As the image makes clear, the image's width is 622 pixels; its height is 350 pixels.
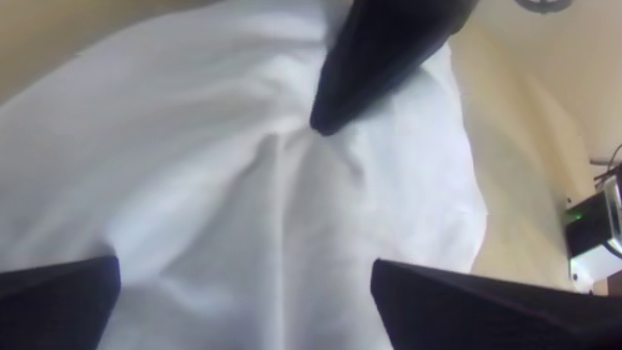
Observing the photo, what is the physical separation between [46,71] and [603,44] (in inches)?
52.52

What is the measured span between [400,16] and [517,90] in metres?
0.408

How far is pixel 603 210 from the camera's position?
0.364 m

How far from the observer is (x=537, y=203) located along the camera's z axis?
38.7 centimetres

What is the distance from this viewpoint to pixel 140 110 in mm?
154

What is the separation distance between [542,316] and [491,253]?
0.276m

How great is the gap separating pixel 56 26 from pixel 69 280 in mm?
195

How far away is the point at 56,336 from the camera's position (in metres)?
0.070

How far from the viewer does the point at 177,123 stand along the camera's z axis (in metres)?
0.155

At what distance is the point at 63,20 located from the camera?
0.211 metres

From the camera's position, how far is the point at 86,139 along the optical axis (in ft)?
0.471

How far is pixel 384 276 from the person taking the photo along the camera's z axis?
0.341 feet

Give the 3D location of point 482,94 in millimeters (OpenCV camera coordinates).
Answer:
(184, -83, 427)

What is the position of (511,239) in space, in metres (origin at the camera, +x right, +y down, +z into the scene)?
(0.169, 0.054, 0.332)

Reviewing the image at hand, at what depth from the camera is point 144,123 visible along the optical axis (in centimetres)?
15.1

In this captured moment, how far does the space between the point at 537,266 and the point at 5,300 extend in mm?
383

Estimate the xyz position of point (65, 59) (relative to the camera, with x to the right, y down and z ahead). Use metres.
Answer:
(-0.132, -0.063, 0.201)
